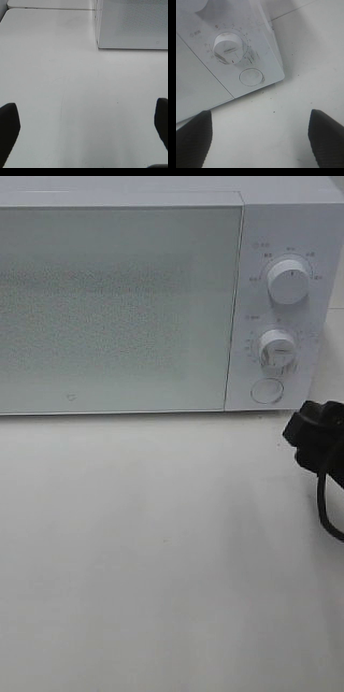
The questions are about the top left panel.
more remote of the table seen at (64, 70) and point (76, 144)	the table seen at (64, 70)
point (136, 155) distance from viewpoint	34.3 cm
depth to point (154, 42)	50.6 cm
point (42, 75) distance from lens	47.0 cm
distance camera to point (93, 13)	67.0 cm
